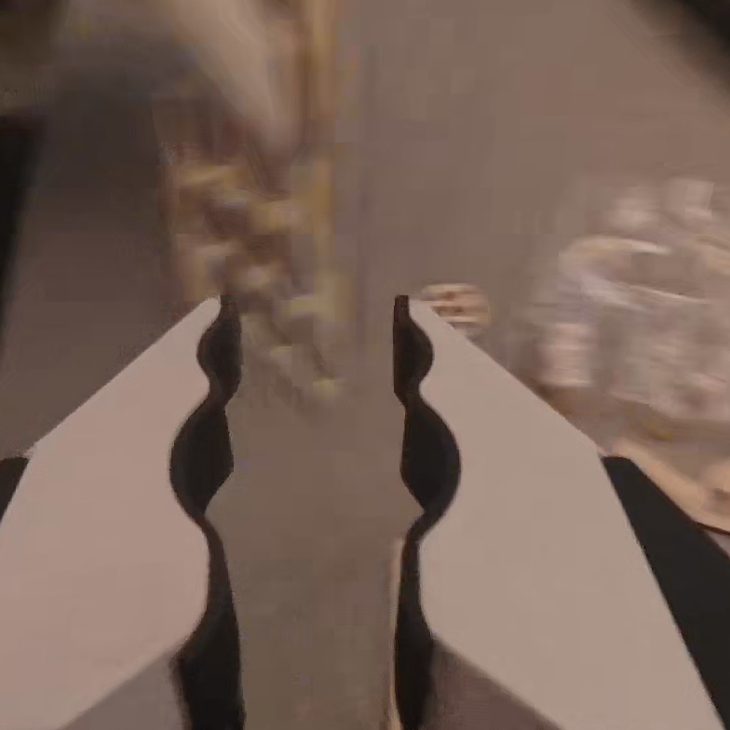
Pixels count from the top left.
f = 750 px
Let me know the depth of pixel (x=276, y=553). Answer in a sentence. The z-distance from the camera to pixel (x=276, y=553) is 0.248 m.
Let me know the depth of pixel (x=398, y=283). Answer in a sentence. The z-distance from the camera to pixel (x=398, y=283) is 0.274 m.
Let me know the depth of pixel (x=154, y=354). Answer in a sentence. The z-distance from the camera to pixel (x=154, y=354) is 0.110 m.
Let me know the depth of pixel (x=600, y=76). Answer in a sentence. The z-distance from the camera to pixel (x=600, y=76) is 0.285 m.
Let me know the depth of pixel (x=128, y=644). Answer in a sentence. The z-distance from the camera to pixel (x=128, y=644) is 0.068 m.
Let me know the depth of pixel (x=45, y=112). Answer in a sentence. The z-distance from the camera to pixel (x=45, y=112) is 0.336 m.
